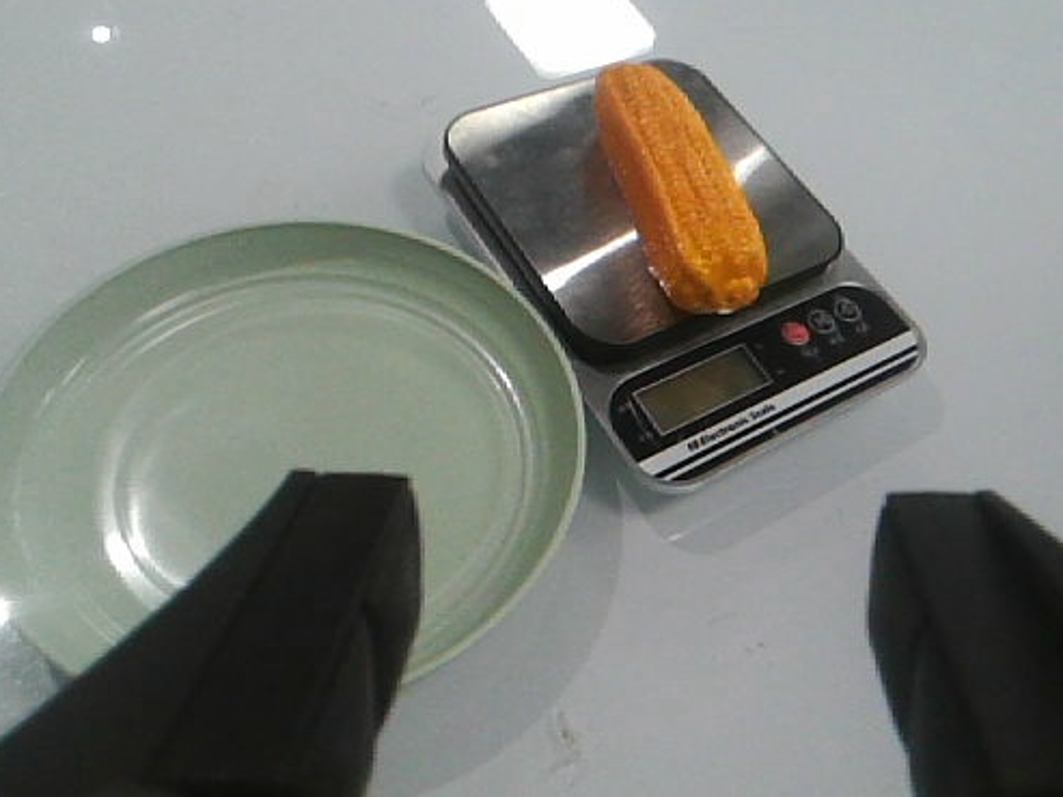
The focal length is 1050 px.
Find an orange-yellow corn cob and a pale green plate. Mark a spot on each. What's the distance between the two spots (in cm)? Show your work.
Orange-yellow corn cob: pixel (695, 222), depth ≈ 39.0 cm
Pale green plate: pixel (251, 354), depth ≈ 40.1 cm
Offset in the image plane ≈ 17.5 cm
Depth offset = 40.1 − 39.0 = 1.1 cm
Straight-line distance = √(offset in the image plane² + depth offset²) = √(17.5² + 1.1²) = 17.5 cm
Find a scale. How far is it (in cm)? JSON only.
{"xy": [691, 395], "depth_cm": 40.6}
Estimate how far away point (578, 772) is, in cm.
33.6
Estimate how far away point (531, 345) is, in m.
0.407
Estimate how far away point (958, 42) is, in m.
0.631
